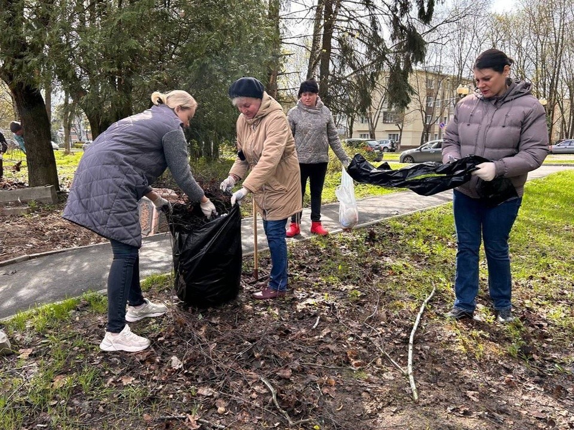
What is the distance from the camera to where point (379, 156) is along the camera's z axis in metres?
20.3

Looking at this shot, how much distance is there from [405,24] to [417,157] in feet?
39.4

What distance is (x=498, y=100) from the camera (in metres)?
2.69

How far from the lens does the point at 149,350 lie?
266cm

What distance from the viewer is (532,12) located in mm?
28422

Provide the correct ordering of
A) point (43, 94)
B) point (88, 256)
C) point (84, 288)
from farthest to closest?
point (43, 94) → point (88, 256) → point (84, 288)

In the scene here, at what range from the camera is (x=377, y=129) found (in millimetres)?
53969

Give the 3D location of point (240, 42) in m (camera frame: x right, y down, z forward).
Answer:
(-0.82, -3.02, 7.03)

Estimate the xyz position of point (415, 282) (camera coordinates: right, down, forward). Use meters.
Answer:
(1.23, 0.64, 3.85)

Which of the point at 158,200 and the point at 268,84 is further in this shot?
the point at 268,84

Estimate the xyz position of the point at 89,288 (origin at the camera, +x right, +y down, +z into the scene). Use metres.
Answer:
(-1.83, 0.68, 3.73)

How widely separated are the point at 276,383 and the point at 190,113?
6.09ft

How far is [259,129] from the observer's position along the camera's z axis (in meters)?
3.18

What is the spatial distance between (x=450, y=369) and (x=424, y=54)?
10169 mm

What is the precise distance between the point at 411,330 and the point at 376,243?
7.03 feet

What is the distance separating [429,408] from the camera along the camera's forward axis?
7.18 feet

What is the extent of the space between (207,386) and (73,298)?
1777mm

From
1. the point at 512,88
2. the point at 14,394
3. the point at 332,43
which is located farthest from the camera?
the point at 332,43

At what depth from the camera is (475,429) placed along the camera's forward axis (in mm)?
2041

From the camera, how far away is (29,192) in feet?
22.2

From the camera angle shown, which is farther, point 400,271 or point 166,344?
point 400,271

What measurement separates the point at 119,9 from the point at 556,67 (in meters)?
35.1

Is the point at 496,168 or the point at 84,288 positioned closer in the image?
the point at 496,168
